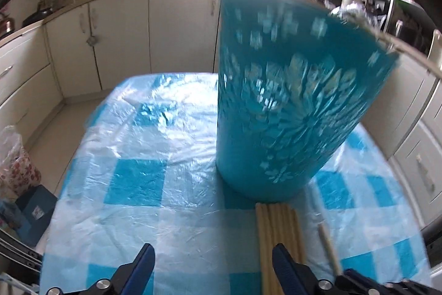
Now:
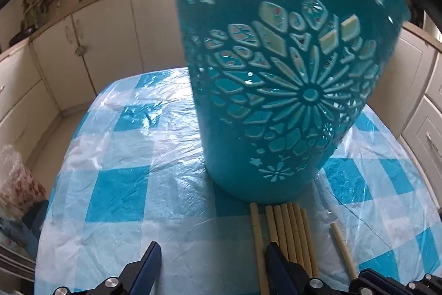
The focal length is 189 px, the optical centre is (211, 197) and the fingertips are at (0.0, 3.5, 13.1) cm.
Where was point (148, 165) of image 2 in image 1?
[165, 159]
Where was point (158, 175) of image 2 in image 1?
[175, 169]
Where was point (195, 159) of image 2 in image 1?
[207, 159]
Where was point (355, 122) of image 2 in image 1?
[346, 141]
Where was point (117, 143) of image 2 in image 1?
[135, 136]
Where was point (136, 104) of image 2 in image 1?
[153, 102]
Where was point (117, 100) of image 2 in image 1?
[134, 96]
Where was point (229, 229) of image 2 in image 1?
[235, 220]
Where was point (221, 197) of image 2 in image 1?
[228, 192]
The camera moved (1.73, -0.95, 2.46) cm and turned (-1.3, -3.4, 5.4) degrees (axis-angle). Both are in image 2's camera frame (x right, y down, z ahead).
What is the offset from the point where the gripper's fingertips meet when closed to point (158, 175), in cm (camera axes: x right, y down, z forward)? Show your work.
Match in image 1: (175, 169)
Lens distortion: small
With the camera's turn undone = (175, 169) rotated by (1.3, 3.4, -5.4) degrees = (184, 168)
Disparity in x = 184 - 158 = 26 px
Pixels from centre = 184 - 211 = -27 px
Depth = (focal length * move right - pixels from centre * move ahead) / disparity = (189 * 1.73 - (-27) * 2.46) / 26 = (326.97 - (-66.42)) / 26 = 393.39 / 26 = 15.1 cm
Right of the camera ≈ -4.4 cm
Down from the camera ≈ -1.8 cm
From the fingertips = (right, down, depth) - fingertips = (-4.4, -1.8, 15.1) - (0.0, 3.5, 13.1) = (-4.4, -5.3, 2.0) cm
Would the fingertips close on that exact spot? no
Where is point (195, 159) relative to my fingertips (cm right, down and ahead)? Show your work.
Match in image 1: (207, 159)
Lens distortion: small
With the camera's turn undone = (207, 159) rotated by (1.3, 3.4, -5.4) degrees = (214, 155)
Disparity in x = 214 - 195 = 19 px
Pixels from centre = 214 - 211 = 3 px
Depth = (focal length * move right - pixels from centre * move ahead) / disparity = (189 * 1.73 - 3 * 2.46) / 19 = (326.97 - 7.38) / 19 = 319.59 / 19 = 16.8 cm
Right of the camera = (x - centre x) * depth / focal length = (195 - 211) * 16.8 / 189 = -1.4 cm
Down from the camera = (y - centre y) * depth / focal length = (159 - 197) * 16.8 / 189 = -3.4 cm
From the fingertips = (right, down, depth) - fingertips = (-1.4, -3.4, 16.8) - (0.0, 3.5, 13.1) = (-1.4, -6.9, 3.7) cm
Would the fingertips close on that exact spot? no
